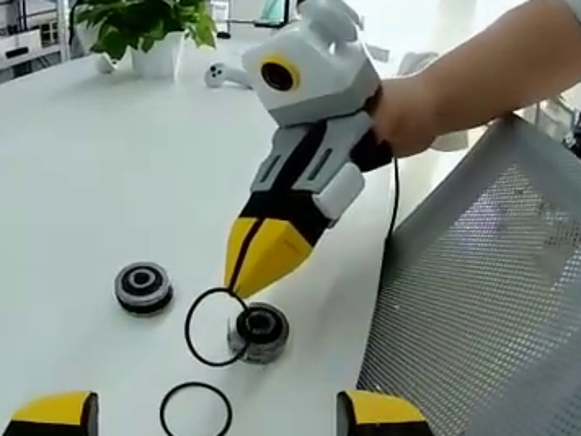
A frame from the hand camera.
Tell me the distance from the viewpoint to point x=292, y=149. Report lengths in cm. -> Depth: 22.7 cm.
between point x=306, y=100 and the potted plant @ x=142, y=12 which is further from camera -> the potted plant @ x=142, y=12
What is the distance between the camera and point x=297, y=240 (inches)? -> That's 7.2 in.
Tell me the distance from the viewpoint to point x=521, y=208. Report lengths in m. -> It's roughly 0.228 m from the lens.
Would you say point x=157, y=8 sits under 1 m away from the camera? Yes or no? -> yes
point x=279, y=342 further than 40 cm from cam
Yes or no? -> no
